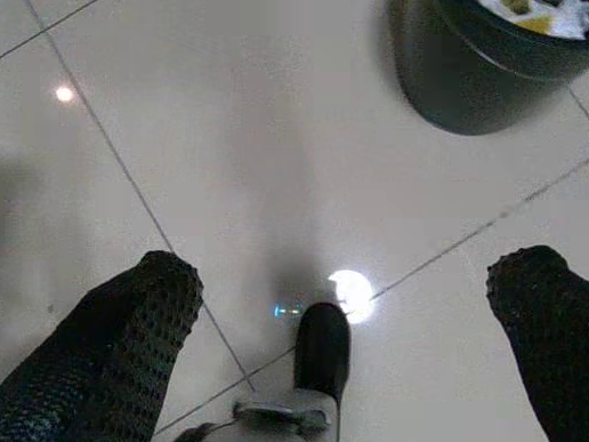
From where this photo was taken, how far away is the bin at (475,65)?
42.8cm

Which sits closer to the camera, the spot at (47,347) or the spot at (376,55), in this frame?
The spot at (47,347)

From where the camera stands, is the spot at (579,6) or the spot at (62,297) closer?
The spot at (579,6)

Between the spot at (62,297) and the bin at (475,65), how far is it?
57.7cm

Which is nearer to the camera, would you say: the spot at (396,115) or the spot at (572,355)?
The spot at (572,355)

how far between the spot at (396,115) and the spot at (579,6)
23.8cm

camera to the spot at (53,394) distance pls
6.1cm

